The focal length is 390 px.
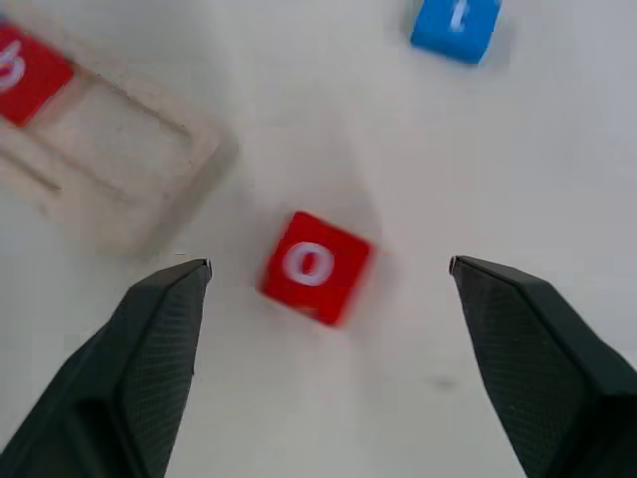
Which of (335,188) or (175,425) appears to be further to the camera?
(335,188)

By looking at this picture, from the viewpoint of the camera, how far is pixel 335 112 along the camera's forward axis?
6.78 inches

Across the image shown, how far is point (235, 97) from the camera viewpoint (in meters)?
0.174

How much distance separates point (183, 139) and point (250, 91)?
37 mm

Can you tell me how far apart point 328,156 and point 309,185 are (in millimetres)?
16

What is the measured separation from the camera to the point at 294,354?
0.145 m

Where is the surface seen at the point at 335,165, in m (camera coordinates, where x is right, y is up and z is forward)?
(0.010, 0.031, 0.165)

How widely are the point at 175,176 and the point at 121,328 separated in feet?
0.358

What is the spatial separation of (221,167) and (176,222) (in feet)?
0.097

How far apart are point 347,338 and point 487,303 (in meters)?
0.069

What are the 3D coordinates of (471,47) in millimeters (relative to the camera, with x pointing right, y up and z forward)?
(68, 82, 167)

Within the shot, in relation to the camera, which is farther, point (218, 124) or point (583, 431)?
point (218, 124)

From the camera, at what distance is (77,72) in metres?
0.173

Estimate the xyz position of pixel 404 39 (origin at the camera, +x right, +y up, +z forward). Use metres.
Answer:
(0.042, 0.091, 0.179)

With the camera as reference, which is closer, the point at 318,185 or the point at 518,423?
the point at 518,423

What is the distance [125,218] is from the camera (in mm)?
157

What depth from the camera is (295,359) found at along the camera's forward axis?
14.4 centimetres

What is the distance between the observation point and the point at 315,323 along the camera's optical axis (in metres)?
0.148

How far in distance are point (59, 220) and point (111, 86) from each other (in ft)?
0.208

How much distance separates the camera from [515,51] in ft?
0.565

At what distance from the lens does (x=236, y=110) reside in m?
0.172
